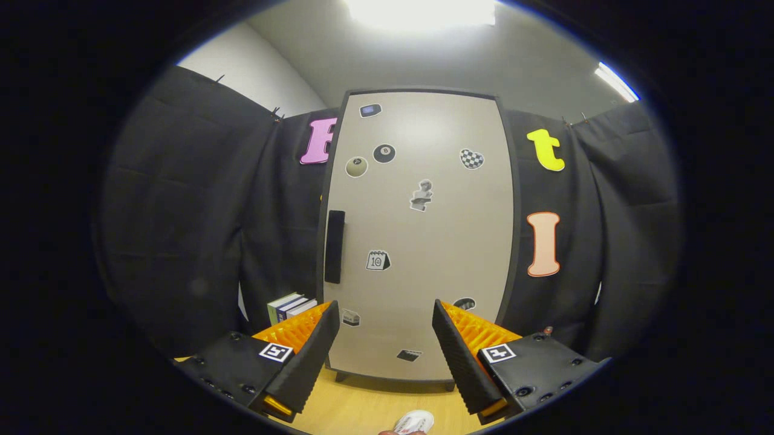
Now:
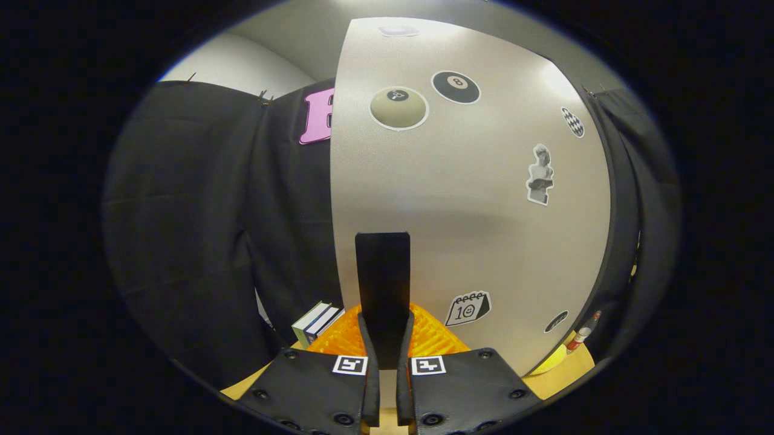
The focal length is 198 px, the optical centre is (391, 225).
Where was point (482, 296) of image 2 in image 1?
[382, 257]
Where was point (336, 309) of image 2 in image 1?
[306, 299]
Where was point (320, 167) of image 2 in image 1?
[313, 185]
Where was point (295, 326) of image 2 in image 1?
[269, 305]
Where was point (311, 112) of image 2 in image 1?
[313, 137]
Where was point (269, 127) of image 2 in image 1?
[277, 143]
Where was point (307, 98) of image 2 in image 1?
[312, 123]
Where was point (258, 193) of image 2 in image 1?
[259, 198]
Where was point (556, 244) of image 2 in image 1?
[437, 235]
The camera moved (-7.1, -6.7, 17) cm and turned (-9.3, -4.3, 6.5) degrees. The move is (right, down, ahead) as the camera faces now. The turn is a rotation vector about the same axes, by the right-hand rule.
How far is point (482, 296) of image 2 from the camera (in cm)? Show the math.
In image 1: (382, 257)
Lens distortion: too large to triangulate
Depth by eye ≈ 15.9 cm
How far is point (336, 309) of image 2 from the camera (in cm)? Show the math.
In image 1: (306, 299)
Lens distortion: too large to triangulate
Depth by eye ≈ 58.9 cm
